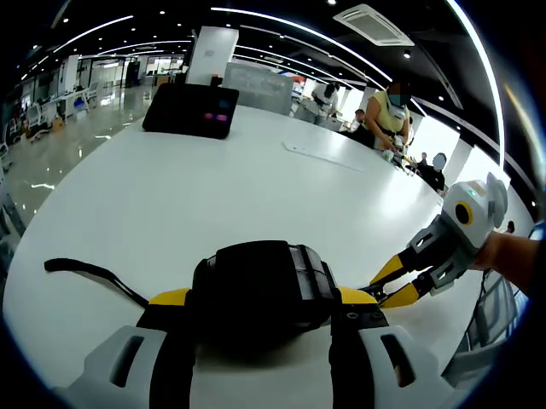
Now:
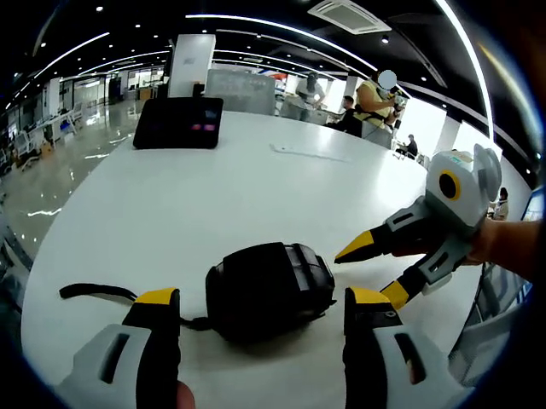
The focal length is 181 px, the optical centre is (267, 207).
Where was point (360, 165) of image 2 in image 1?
[370, 176]
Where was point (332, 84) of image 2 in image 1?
[349, 93]
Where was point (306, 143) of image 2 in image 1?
[318, 146]
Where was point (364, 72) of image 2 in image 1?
[382, 85]
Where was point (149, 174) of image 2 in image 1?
[154, 156]
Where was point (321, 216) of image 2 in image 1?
[326, 221]
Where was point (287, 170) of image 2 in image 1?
[296, 170]
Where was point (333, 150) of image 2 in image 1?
[344, 157]
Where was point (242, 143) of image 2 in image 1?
[254, 138]
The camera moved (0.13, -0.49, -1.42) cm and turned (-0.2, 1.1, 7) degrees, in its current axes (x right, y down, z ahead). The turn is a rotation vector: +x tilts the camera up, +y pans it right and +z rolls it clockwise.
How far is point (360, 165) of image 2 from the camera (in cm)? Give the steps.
Match in image 1: (370, 176)
Lens distortion: too large to triangulate
Estimated depth ≈ 59.9 cm
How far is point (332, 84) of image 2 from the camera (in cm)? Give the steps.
Match in image 1: (349, 93)
Lens distortion: too large to triangulate
Estimated depth ≈ 526.9 cm
